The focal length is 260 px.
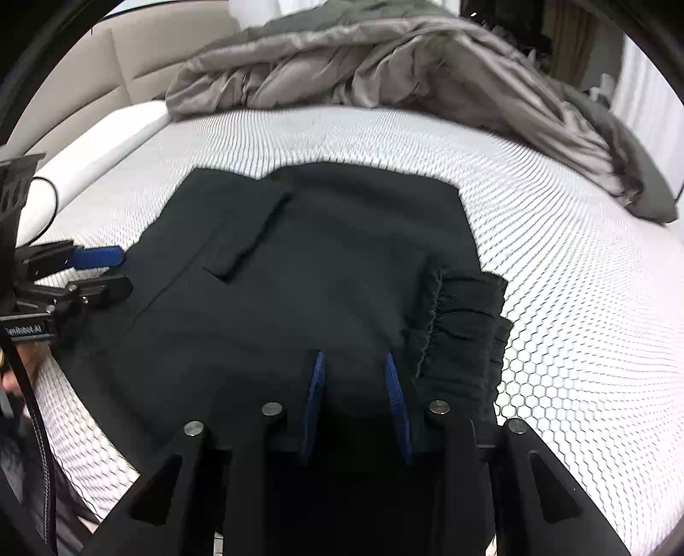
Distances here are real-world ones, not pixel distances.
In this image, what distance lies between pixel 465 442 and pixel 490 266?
0.17 m

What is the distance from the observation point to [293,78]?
0.45 m

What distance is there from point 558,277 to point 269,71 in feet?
2.26

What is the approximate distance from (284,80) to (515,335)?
0.65m

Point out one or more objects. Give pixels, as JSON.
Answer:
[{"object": "white bed", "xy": [577, 300]}, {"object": "black pants", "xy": [308, 274]}]

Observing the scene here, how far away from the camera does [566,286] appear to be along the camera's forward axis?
189mm

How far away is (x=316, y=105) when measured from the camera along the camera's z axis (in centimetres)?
52.9

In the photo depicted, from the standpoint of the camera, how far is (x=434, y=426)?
72mm

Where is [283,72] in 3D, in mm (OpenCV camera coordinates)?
(-149, -490, 439)

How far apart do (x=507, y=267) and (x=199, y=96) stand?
773 mm

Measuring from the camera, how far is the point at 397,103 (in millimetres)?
527

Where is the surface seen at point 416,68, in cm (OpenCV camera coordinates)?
(14.9, -48.0, 41.4)

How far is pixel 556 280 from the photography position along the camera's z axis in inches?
7.58

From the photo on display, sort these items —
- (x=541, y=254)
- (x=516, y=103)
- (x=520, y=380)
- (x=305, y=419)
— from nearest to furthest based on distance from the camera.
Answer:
1. (x=305, y=419)
2. (x=520, y=380)
3. (x=541, y=254)
4. (x=516, y=103)

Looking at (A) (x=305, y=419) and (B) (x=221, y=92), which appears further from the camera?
(B) (x=221, y=92)

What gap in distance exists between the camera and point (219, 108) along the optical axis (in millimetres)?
516

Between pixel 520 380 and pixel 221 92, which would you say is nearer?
pixel 520 380

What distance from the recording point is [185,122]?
1.791ft
